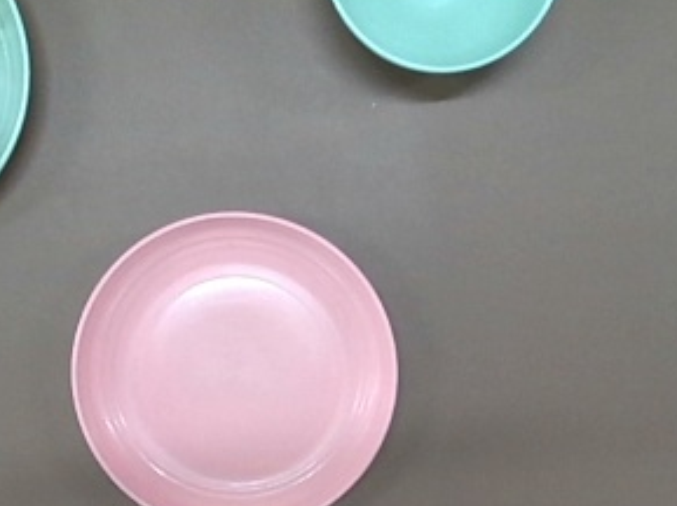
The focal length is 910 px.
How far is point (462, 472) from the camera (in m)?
0.588
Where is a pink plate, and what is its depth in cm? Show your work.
Pixel: (235, 364)
Endpoints: (73, 373), (397, 373)
Size in the image = 397 - 73 = 324 px
True size ≈ 19.7 cm
Depth = focal length × true size / size in the image = 910 × 19.7 / 324 = 55.3 cm
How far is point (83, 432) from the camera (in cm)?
58.1
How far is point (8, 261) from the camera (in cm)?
56.6
